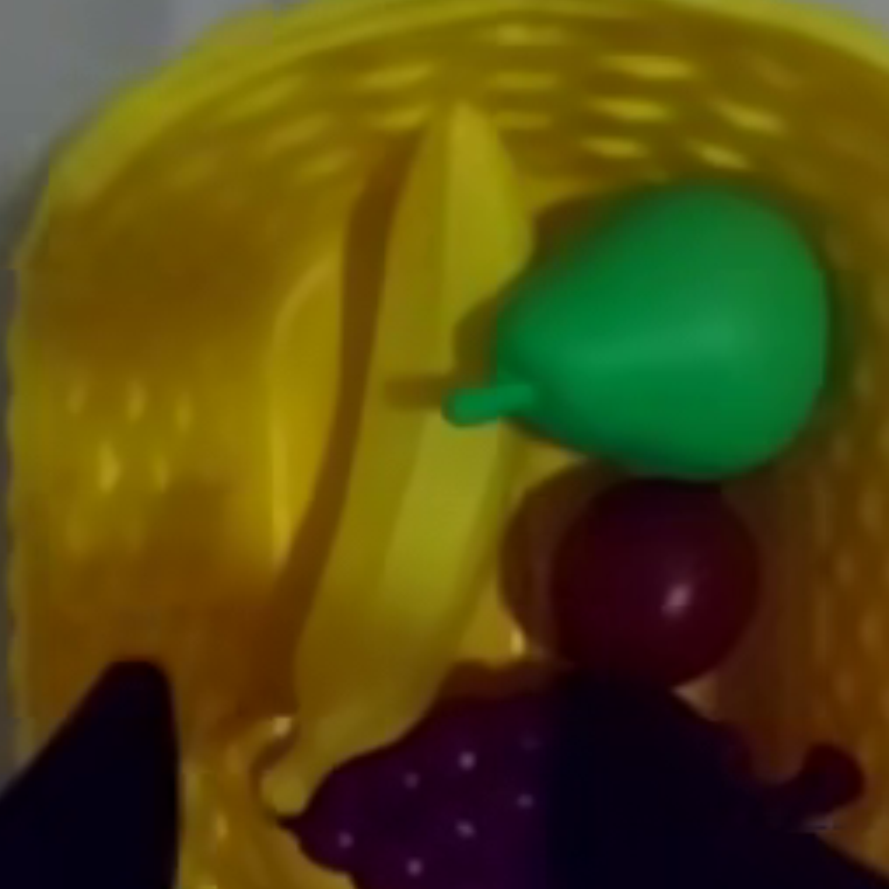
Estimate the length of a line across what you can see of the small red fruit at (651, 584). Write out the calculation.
True size: about 4.7 cm
Edges: (547, 584), (757, 584)
Size in pixels = 757 - 547 = 210 px
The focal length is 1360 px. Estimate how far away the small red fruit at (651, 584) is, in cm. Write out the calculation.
Depth = focal length * true size / size in pixels = 1360 * 4.7 / 210 = 30.4 cm
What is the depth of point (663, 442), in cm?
27.6
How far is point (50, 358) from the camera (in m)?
0.25
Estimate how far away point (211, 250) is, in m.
0.29
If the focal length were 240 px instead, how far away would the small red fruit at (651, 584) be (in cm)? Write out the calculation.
Depth = focal length * true size / size in pixels = 240 * 4.7 / 210 = 5.4 cm
